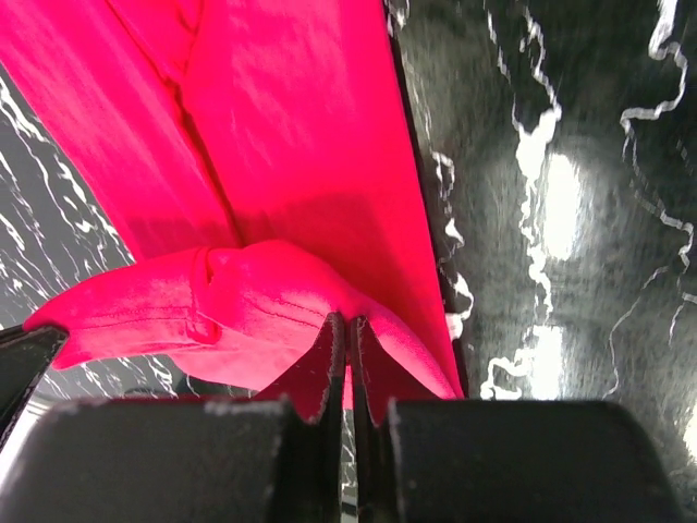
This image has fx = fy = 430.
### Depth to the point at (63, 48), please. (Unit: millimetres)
218 millimetres.

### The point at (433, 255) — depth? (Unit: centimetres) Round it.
22 centimetres.

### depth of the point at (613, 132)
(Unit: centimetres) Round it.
15 centimetres.

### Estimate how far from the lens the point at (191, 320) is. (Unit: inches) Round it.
9 inches.

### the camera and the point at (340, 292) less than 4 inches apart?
No.

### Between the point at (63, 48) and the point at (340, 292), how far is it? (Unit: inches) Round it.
8 inches.

